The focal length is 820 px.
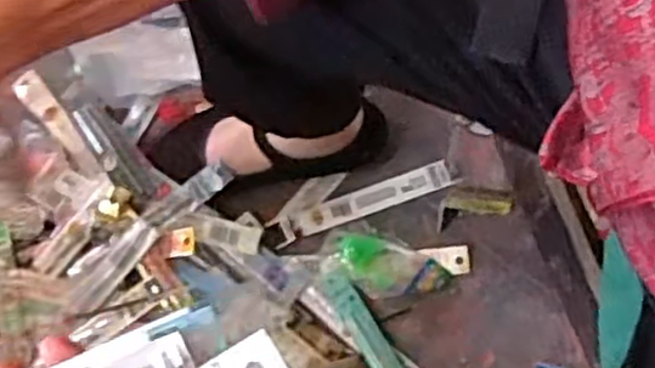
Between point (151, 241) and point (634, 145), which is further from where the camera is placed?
point (151, 241)

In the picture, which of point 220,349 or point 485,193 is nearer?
point 220,349

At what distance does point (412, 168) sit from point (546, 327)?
0.199m

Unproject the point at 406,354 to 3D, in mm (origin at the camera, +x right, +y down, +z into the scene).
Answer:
(74, 160, 756)

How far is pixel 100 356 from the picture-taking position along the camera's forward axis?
30.2cm

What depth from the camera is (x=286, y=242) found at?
78.3 centimetres

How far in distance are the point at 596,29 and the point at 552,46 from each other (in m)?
0.127

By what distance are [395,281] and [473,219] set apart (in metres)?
0.097

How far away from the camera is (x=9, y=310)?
785 mm

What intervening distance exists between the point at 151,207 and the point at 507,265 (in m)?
0.339

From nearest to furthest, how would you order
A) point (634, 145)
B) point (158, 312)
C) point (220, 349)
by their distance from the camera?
1. point (634, 145)
2. point (220, 349)
3. point (158, 312)

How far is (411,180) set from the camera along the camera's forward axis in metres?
0.796

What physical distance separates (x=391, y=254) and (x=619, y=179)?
494 millimetres

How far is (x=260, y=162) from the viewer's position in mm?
750

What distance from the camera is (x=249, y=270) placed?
764mm

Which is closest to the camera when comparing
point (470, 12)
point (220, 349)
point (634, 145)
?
point (634, 145)

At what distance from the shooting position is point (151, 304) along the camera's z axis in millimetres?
756

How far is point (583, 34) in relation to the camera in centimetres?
29.0

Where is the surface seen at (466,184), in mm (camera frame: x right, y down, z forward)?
(135, 0, 788)

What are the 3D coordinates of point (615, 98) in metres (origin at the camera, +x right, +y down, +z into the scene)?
(0.101, -0.030, 0.281)

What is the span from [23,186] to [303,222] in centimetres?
47.1

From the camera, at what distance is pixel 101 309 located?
0.761m

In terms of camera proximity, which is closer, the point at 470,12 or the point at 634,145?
the point at 634,145
